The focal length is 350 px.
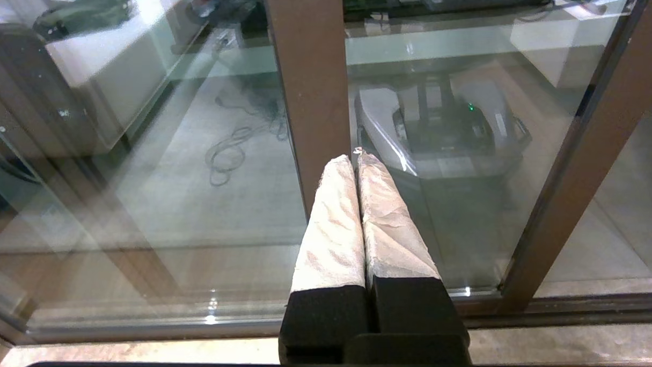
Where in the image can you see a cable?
(231,149)

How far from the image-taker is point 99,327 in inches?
43.65

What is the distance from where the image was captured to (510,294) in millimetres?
967

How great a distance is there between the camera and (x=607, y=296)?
1038 millimetres

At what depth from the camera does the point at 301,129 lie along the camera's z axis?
429mm

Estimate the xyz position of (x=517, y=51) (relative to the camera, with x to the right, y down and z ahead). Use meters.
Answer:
(0.245, -0.169, 0.449)

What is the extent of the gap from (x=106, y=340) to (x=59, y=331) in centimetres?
15.5

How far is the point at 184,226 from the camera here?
2.459 feet

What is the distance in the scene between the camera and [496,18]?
1.367ft

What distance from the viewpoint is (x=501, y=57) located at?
45.5 cm

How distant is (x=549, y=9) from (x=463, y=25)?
9.8 centimetres

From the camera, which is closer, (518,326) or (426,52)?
(426,52)

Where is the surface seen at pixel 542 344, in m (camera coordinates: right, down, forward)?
(0.600, 0.446, 0.966)

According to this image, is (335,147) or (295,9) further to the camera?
(335,147)

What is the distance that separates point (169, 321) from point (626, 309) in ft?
4.508

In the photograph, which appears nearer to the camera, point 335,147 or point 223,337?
point 335,147

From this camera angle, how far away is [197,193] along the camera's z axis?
0.670 meters

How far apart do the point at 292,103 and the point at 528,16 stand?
29.9 centimetres
